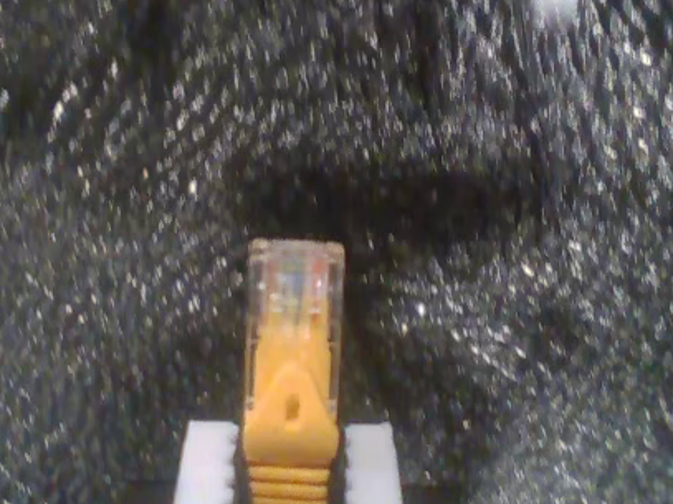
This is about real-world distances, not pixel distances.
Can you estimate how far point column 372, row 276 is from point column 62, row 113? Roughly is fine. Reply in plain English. The actual distance between point column 62, row 113 and point column 372, row 276 is close to 14 centimetres.
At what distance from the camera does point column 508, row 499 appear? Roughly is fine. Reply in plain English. As far as I can tell, point column 508, row 499 is 36 centimetres from the camera.
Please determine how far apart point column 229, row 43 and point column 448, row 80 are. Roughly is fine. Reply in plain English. Between point column 229, row 43 and point column 448, row 80, the distance is 9 centimetres.
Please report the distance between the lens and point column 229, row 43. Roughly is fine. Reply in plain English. The camera depth at point column 229, row 43 is 39 centimetres.
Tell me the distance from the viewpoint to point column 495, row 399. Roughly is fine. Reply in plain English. The camera sees point column 495, row 399 at a depth of 37 centimetres.
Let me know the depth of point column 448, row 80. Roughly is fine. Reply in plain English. The estimated depth of point column 448, row 80 from the camera is 38 centimetres.
